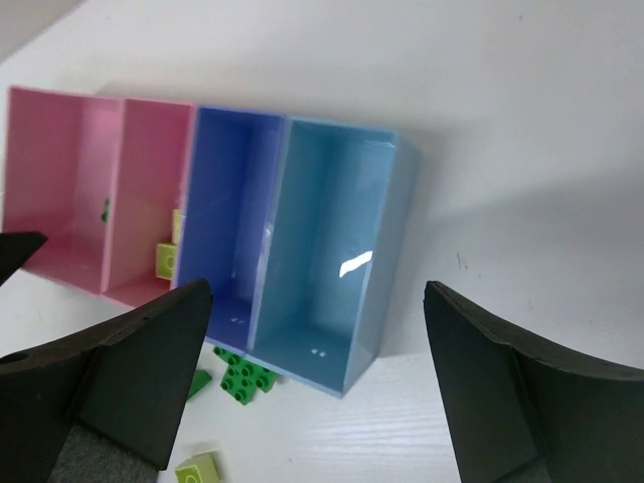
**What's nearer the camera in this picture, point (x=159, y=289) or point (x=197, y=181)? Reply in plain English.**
Of point (x=197, y=181) and point (x=159, y=289), the one nearer the lens is point (x=197, y=181).

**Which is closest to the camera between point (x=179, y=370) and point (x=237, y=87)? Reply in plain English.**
Between point (x=179, y=370) and point (x=237, y=87), the lens is nearest to point (x=179, y=370).

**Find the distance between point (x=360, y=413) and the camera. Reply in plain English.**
The distance from the camera to point (x=360, y=413) comes out to 32.1 cm.

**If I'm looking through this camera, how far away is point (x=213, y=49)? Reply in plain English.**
From the lens, point (x=213, y=49) is about 35.8 cm away.

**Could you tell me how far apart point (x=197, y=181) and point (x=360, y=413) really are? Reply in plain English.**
In the real scene, point (x=197, y=181) and point (x=360, y=413) are separated by 22.4 cm, point to point.

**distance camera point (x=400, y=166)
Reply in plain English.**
In this image, the depth of point (x=400, y=166) is roughly 25.6 cm.

